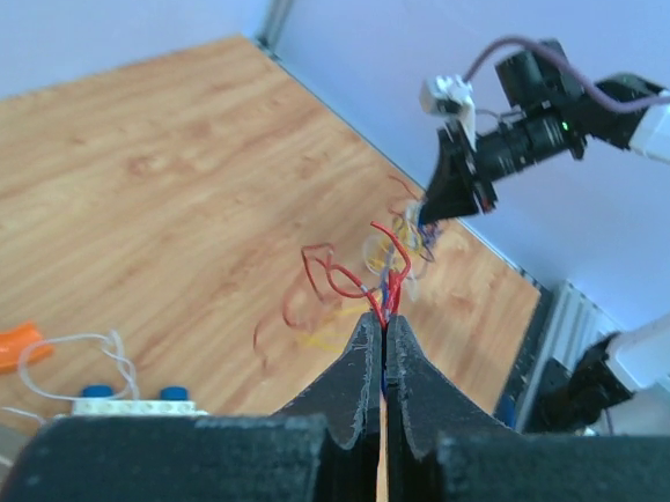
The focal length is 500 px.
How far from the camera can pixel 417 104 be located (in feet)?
2.94

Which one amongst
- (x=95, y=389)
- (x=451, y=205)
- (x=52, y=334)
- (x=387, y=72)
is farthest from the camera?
(x=387, y=72)

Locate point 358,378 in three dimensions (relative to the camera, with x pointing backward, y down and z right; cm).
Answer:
(-9.2, 2.4, 0.4)

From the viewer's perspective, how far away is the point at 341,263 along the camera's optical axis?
2.278 feet

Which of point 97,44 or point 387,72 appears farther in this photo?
point 387,72

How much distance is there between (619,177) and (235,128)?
24.01 inches

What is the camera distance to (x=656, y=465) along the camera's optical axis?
0.098ft

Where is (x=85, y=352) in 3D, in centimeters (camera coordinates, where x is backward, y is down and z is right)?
(-49.2, 9.5, -23.3)

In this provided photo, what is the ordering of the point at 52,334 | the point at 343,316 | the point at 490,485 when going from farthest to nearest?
the point at 343,316, the point at 52,334, the point at 490,485

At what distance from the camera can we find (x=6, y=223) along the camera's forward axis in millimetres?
536

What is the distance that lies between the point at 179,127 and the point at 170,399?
39.6 cm

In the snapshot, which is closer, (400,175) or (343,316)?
(343,316)

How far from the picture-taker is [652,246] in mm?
793

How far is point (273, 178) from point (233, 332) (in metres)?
0.26

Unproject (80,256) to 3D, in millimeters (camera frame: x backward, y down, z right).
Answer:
(-546, 6, -261)

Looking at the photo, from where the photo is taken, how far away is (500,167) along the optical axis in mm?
539

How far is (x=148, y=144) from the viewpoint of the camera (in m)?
0.68

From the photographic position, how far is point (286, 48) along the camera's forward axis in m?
0.98

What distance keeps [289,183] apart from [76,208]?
0.28 metres

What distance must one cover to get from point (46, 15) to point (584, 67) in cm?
70.3

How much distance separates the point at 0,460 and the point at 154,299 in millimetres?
198

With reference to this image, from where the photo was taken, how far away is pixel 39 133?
0.61m
